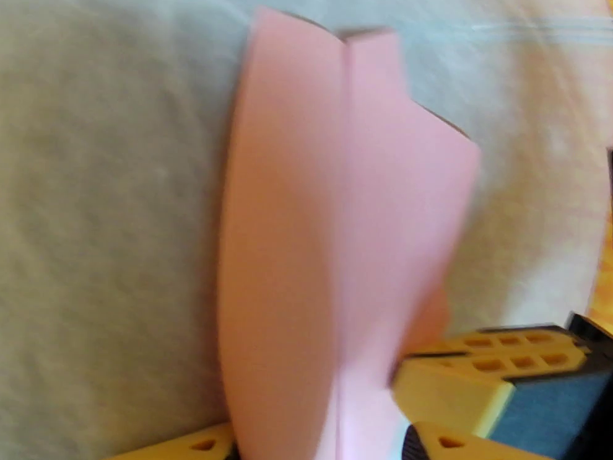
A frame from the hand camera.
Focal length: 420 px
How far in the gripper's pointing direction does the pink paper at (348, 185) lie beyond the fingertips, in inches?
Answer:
about 1.2 in
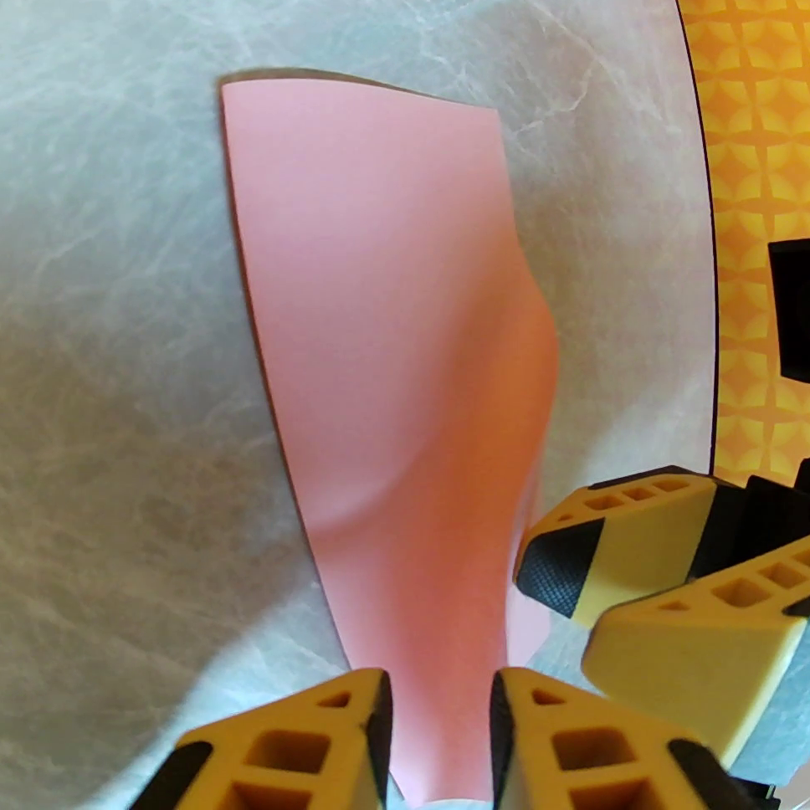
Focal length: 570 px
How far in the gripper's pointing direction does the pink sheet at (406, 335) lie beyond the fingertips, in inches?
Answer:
about 2.4 in
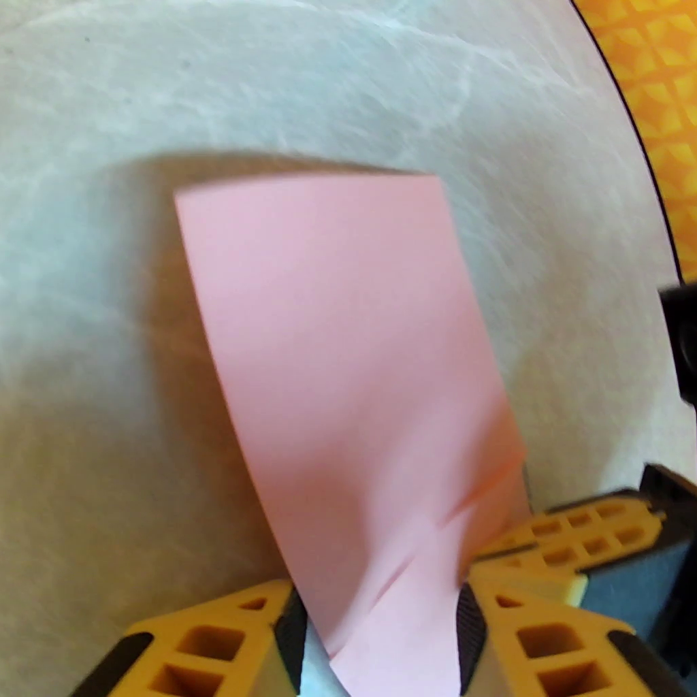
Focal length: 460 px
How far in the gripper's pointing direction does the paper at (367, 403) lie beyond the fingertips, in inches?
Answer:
about 1.4 in
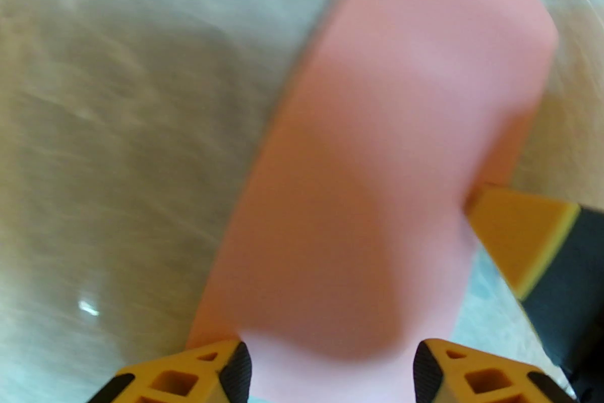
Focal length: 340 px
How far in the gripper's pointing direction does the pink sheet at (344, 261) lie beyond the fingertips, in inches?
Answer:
about 0.7 in
